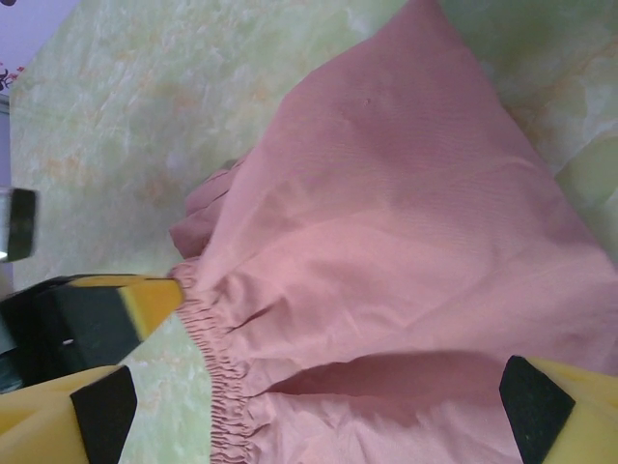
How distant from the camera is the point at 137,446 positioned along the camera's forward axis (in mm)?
405

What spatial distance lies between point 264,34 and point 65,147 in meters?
0.394

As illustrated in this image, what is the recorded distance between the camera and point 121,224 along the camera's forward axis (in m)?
0.444

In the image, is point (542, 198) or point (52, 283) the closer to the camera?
point (542, 198)

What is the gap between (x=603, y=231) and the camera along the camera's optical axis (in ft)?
0.597

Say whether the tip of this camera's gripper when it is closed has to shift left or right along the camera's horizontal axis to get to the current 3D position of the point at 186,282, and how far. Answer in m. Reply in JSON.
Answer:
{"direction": "left", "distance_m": 0.086}

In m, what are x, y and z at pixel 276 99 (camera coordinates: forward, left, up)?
(0.310, 0.029, 0.110)

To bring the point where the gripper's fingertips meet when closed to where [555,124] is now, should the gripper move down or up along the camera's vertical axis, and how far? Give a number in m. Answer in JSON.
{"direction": "up", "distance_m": 0.093}

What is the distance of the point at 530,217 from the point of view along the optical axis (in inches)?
6.86

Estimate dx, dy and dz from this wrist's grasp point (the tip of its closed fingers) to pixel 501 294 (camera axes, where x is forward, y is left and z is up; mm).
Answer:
(93, -93, 6)

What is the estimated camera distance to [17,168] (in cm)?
65.6

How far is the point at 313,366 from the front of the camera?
0.256 meters

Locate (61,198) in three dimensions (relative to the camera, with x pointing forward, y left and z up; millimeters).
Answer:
(545, 366, 50)

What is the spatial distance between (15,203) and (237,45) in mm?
224

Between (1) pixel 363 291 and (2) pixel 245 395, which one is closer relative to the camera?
(1) pixel 363 291

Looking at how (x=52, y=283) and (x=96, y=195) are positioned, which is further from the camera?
(x=96, y=195)

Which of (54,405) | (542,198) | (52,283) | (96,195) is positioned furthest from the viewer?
(96,195)

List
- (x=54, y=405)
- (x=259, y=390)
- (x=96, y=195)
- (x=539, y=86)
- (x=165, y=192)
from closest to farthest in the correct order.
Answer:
(x=54, y=405), (x=539, y=86), (x=259, y=390), (x=165, y=192), (x=96, y=195)

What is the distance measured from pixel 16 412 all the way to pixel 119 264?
16.16 inches

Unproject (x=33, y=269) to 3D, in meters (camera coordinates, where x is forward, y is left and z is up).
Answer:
(0.597, 0.447, -0.059)

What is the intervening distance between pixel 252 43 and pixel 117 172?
241 mm

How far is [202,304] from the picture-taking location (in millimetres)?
256

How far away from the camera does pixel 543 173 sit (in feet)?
0.593

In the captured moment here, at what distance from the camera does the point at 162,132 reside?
403mm

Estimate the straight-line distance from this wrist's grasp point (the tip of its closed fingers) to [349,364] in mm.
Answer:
162

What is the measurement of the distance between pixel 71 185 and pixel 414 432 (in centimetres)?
54.2

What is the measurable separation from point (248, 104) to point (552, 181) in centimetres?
24.2
